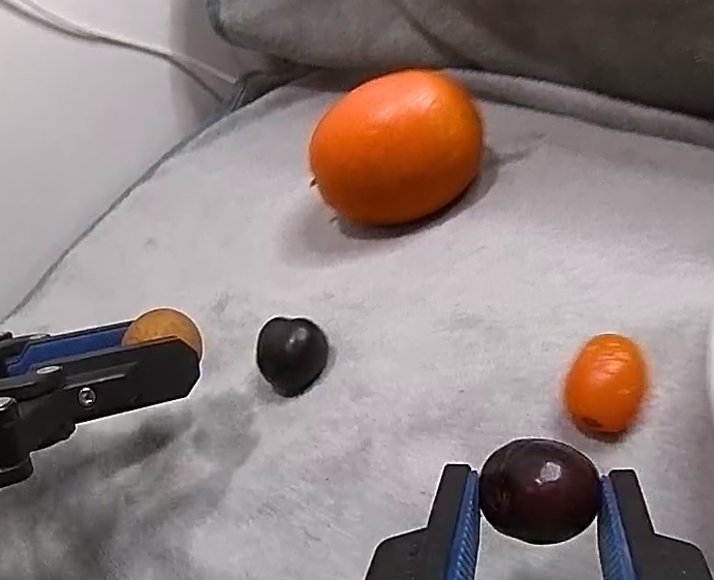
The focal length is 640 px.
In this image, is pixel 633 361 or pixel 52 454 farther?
pixel 52 454

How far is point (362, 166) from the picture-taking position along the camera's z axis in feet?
0.832

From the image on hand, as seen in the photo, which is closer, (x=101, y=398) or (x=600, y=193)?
(x=101, y=398)

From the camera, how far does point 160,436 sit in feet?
0.790

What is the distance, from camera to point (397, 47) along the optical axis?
361 mm

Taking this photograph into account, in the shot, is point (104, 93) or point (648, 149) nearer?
point (648, 149)

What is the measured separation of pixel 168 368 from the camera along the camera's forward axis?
0.614ft

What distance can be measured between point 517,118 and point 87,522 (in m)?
0.268

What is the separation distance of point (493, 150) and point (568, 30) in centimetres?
6.8

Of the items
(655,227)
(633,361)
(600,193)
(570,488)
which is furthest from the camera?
(600,193)

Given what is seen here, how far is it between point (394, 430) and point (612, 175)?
140 millimetres

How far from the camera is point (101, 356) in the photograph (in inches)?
6.91

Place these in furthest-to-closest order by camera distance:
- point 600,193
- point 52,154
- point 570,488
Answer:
point 52,154, point 600,193, point 570,488

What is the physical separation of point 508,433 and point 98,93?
1.212 feet

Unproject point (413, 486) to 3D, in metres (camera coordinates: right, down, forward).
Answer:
(0.015, 0.057, 0.180)

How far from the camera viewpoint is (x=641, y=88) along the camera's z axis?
262 millimetres

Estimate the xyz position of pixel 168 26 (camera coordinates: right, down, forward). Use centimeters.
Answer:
(-14.6, -18.8, 42.3)

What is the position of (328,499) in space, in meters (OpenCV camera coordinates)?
(-0.011, 0.064, 0.189)

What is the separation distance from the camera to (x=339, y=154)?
0.847 ft

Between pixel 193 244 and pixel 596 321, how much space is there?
0.730 feet

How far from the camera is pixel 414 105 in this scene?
0.248 meters

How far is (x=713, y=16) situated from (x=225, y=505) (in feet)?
0.826

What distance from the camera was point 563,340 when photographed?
7.69 inches
